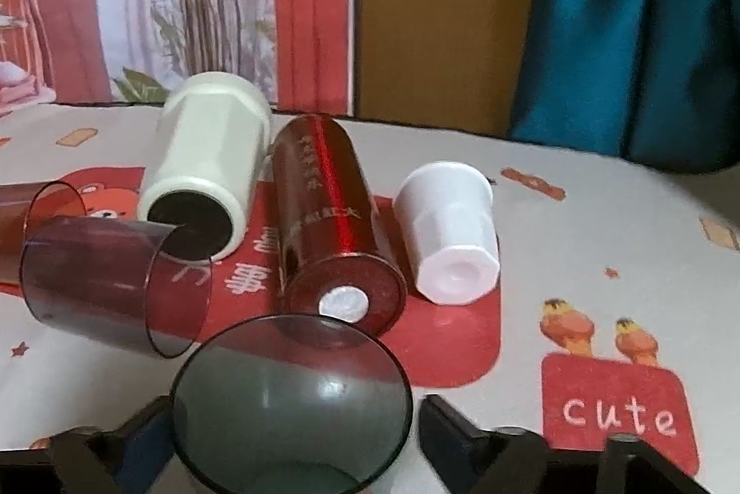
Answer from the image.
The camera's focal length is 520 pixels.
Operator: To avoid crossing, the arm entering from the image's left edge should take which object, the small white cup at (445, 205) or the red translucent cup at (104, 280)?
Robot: The red translucent cup
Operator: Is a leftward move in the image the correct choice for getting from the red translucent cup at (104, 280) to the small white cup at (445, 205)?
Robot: No
